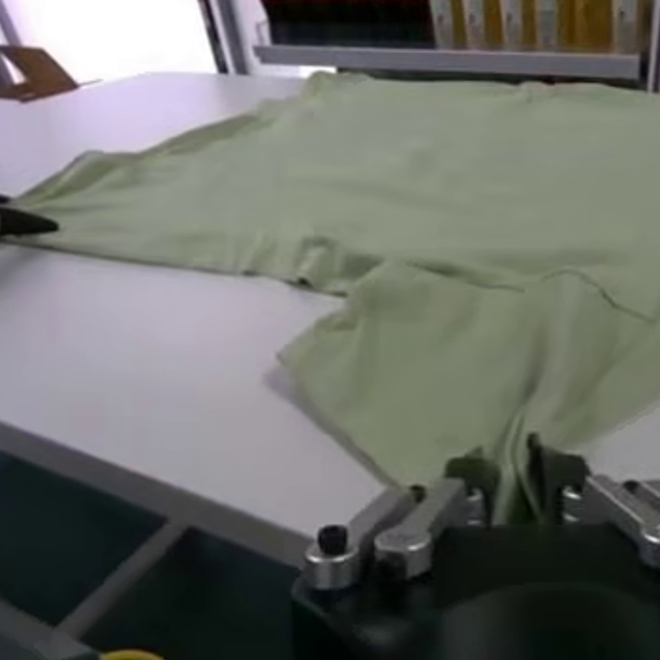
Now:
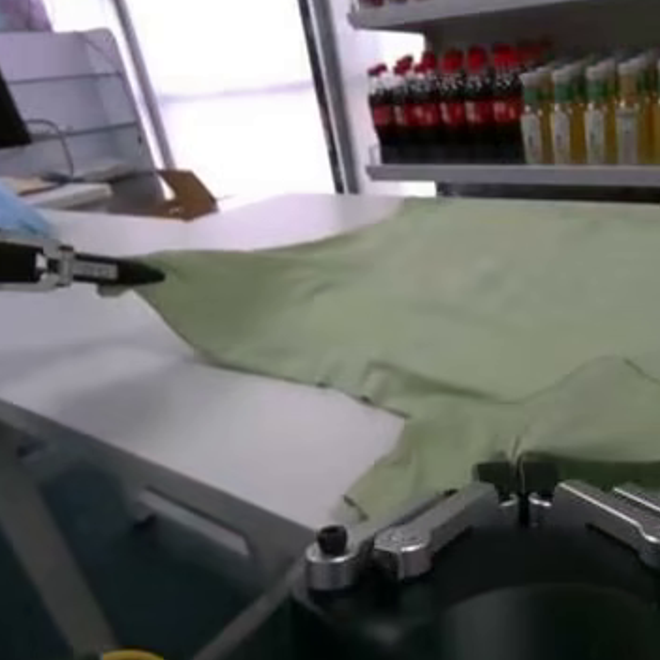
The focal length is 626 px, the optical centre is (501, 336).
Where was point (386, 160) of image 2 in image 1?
[276, 40]
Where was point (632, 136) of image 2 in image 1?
[552, 17]
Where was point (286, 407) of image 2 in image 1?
[151, 328]
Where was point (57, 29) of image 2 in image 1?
out of view
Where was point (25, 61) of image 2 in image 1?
out of view
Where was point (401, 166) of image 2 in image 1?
[294, 47]
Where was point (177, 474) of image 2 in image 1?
[5, 418]
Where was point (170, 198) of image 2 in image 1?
[19, 81]
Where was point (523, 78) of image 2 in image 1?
out of view
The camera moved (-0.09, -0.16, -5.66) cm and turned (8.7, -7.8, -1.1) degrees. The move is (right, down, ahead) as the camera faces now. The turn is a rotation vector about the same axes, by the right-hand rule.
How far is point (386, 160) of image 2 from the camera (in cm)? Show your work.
Match in image 1: (276, 40)
Lens distortion: small
With the camera's turn undone = (276, 40) rotated by (-8.7, 7.8, 1.1) degrees = (382, 155)
Shift in y = 155 − 160 = -5 px, too small to triangulate
Depth ≈ 159.0 cm
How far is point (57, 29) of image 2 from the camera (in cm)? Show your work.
Match in image 1: out of view, so can't triangulate
Depth ≈ 293.8 cm
